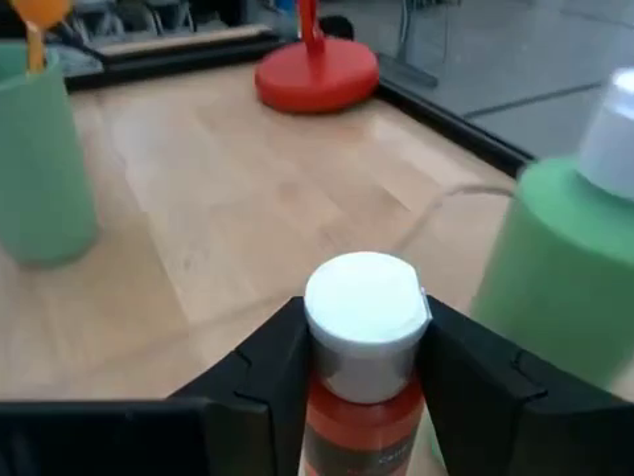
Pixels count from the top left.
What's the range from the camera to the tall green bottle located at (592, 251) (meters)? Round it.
Roughly 0.10 m

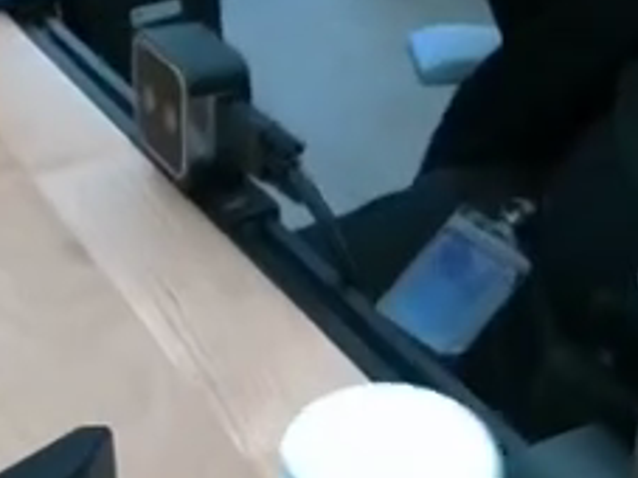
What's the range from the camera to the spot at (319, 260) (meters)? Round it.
Roughly 0.31 m

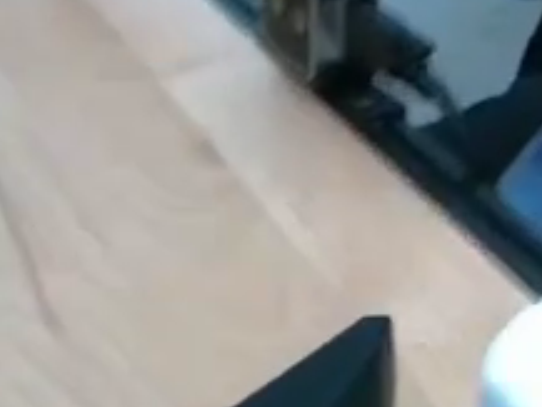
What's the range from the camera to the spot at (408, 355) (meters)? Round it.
Roughly 0.22 m

